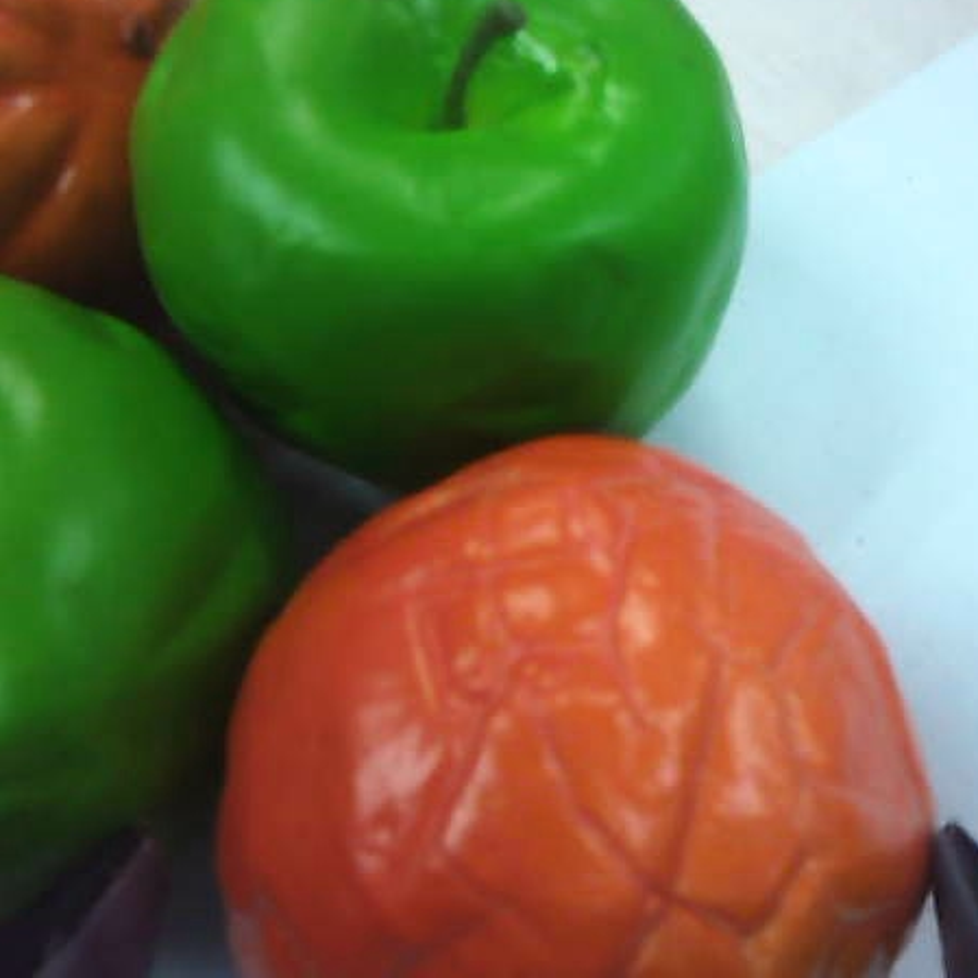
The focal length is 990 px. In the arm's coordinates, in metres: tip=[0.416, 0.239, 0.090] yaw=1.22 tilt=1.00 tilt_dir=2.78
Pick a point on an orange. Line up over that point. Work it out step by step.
Orange: pixel (573, 722)
Where the gripper would land: (545, 837)
Offset right in the picture ≈ 0.004 m
Offset up in the picture ≈ 0.008 m
Picture right, in the arm's axes = (cos(yaw), sin(yaw)) = (cos(1.22), sin(1.22)) = (0.344, 0.939)
Picture up, in the arm's axes = (-sin(yaw), cos(yaw)) = (-0.939, 0.344)
Move = offset right · picture right + offset up · picture up = 0.004 · (0.344, 0.939) + 0.008 · (-0.939, 0.344) = (-0.006, 0.007) m
New position = tip + move = (0.416, 0.239) + (-0.006, 0.007) = (0.410, 0.246) m
Length of the move = √((-0.006)² + 0.007²) = 0.009 m
Lined up already (within 0.02 m)? 0.009 < 0.02, so yes
